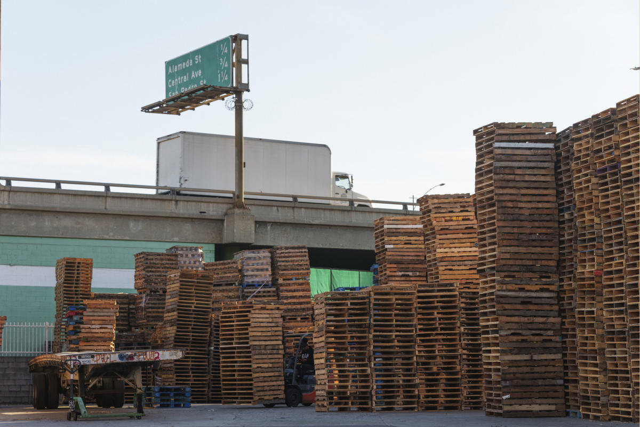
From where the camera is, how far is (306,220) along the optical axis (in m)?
39.6

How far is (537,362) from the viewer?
1825 centimetres

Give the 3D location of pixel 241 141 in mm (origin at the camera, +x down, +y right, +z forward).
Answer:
(-3268, -3547, 39188)

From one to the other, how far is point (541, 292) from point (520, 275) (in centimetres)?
58

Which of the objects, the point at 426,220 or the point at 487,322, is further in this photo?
the point at 426,220

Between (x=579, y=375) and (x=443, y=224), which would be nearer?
(x=579, y=375)

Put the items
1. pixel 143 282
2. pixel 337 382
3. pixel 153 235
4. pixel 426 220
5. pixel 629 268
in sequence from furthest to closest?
pixel 153 235
pixel 143 282
pixel 426 220
pixel 337 382
pixel 629 268

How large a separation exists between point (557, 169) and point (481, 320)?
3718 millimetres

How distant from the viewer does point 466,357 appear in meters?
21.5

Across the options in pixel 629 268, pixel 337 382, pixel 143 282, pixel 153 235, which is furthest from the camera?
pixel 153 235

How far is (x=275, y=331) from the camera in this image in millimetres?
25641

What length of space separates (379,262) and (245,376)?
5303 mm

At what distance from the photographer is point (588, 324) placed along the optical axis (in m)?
17.3

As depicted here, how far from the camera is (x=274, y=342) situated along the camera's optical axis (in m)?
25.5

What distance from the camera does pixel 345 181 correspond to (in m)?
45.2

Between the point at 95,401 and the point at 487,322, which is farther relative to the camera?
the point at 95,401

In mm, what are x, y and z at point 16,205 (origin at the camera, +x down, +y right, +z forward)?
(-320, -12149, 34531)

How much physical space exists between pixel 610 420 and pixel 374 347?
20.2ft

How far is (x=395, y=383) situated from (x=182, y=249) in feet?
41.9

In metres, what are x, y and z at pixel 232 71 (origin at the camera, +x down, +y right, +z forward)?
(-6.79, -4.18, 41.34)

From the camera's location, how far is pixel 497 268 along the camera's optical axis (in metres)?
18.4

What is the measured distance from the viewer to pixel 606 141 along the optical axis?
17.3 meters

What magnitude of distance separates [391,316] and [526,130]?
5.60m
